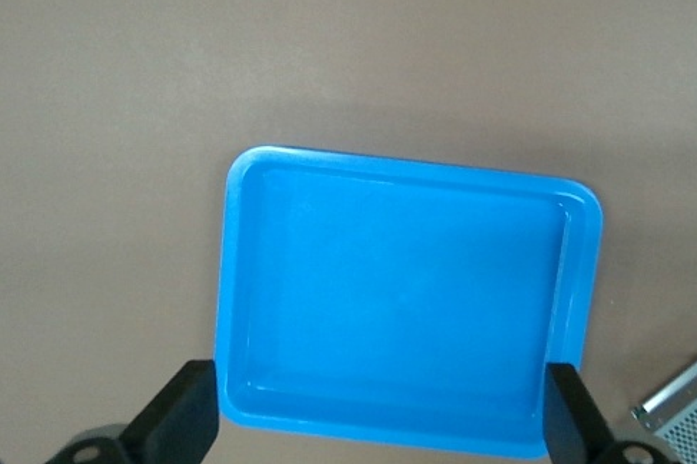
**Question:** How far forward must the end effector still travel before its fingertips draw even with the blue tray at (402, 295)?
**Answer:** About 36.0 cm.

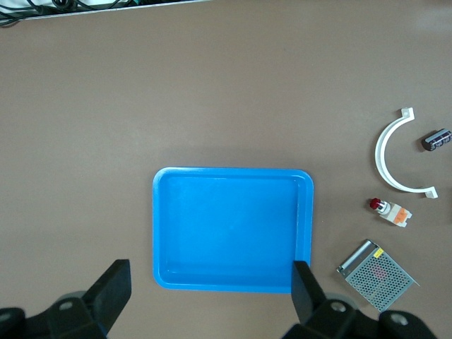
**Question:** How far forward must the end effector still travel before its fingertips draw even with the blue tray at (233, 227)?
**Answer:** About 43.4 cm.

